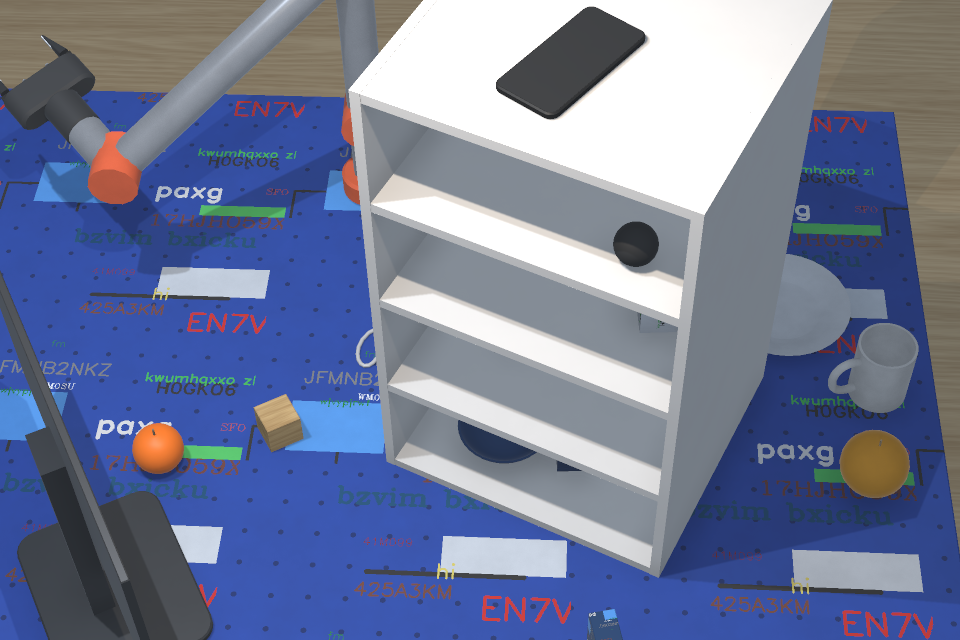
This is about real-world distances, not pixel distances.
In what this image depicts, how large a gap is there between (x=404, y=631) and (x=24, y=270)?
0.743 metres

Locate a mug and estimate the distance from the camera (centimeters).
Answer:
[870, 373], 196.5 centimeters

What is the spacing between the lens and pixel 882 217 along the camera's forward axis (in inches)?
87.34

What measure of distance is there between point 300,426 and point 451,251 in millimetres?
333

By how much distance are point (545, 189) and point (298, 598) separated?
55.8 centimetres

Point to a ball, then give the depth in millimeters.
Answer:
(636, 244), 1542 millimeters

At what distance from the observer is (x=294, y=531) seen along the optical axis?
75.46 inches

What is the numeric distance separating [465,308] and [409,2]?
2069mm

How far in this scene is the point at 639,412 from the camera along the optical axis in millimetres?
1824

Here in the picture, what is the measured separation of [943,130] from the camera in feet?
11.131

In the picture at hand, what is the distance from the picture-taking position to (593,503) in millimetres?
1921

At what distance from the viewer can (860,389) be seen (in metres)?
1.997

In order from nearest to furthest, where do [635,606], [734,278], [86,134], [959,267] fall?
[734,278] < [635,606] < [86,134] < [959,267]

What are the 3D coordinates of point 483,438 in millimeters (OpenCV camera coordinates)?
(4, 141, 1977)

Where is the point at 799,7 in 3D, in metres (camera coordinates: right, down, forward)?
(0.305, -0.298, 1.590)

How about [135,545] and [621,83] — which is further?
[135,545]

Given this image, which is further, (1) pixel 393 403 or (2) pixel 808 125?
(1) pixel 393 403

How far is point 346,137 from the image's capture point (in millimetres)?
2153

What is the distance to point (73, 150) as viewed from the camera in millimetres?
2326
